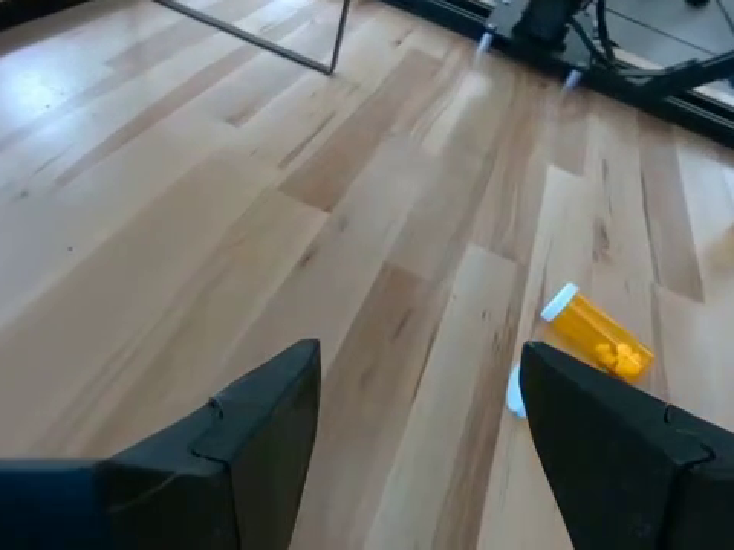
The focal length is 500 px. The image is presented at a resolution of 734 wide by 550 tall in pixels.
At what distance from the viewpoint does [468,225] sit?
33.9 centimetres

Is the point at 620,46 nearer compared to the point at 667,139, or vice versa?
the point at 667,139

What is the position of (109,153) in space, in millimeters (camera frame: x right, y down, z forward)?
(-156, -74, 305)

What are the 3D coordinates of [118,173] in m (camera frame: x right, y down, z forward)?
(-0.145, -0.060, 0.295)

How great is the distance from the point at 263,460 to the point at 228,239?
226 millimetres

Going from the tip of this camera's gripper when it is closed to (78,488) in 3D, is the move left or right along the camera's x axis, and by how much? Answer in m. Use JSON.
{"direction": "left", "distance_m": 0.034}

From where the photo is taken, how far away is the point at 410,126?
40.8 cm

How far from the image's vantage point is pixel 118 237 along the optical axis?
0.265 meters

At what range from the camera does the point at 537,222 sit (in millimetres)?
361

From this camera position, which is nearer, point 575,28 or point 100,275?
point 100,275

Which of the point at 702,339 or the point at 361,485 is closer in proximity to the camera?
the point at 361,485

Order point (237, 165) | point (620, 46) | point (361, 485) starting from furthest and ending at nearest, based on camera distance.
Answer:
point (620, 46) > point (237, 165) > point (361, 485)

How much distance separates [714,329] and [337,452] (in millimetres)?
276

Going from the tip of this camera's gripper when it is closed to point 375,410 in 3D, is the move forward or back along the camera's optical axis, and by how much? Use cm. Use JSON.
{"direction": "forward", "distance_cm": 12.6}

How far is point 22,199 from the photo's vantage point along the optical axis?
267 mm

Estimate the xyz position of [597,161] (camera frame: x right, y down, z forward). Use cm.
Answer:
(21.0, -10.4, 44.4)

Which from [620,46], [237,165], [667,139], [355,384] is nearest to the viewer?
[355,384]

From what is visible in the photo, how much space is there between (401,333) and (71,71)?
296 mm

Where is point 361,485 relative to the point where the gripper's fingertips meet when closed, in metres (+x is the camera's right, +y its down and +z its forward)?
(-0.016, 0.070, 0.102)

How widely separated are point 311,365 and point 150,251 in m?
0.201

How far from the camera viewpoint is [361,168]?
354 millimetres

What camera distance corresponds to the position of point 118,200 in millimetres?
282

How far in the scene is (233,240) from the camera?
0.924ft

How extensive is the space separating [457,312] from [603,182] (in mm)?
228

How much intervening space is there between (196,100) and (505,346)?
275 millimetres

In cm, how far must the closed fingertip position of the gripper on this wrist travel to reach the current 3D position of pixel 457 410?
14.6

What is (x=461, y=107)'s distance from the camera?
44.9 cm
